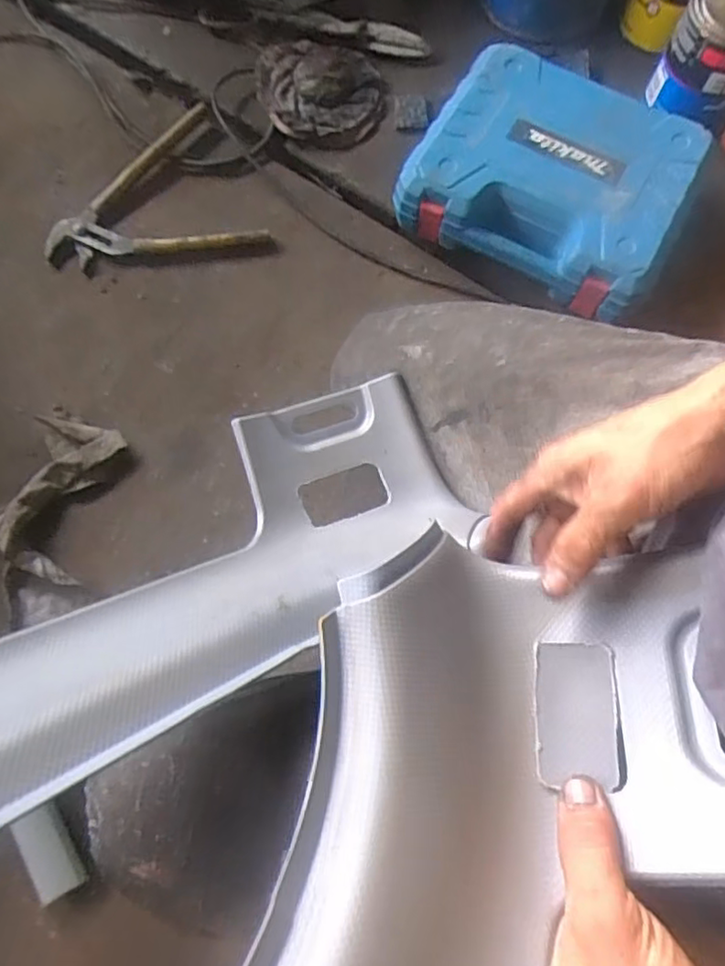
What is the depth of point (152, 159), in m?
0.686
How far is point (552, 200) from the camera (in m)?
0.648
